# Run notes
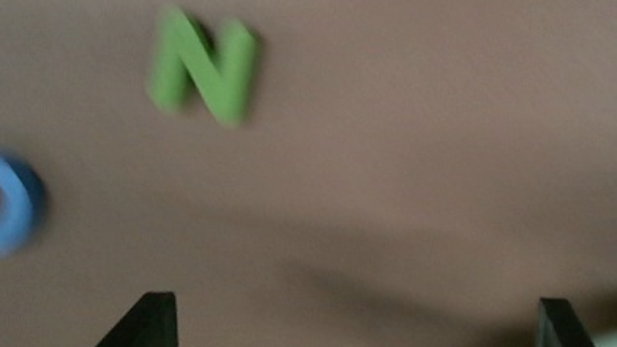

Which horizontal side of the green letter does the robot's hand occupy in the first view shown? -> Right
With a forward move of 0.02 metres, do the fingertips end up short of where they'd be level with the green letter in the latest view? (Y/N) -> Y
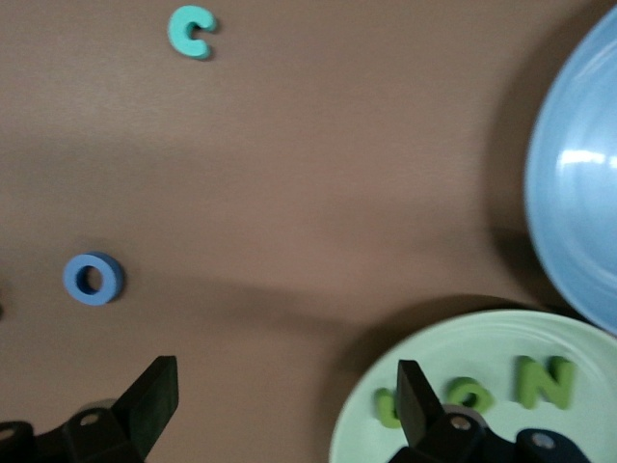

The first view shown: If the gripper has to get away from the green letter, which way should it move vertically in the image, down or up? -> Down
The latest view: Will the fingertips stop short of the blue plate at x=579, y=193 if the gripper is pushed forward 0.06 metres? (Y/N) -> N
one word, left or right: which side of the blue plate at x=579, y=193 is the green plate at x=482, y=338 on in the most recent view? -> Left
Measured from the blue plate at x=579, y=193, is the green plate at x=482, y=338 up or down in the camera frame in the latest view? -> Down
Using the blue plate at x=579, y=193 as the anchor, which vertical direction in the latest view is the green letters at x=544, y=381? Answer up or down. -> Down
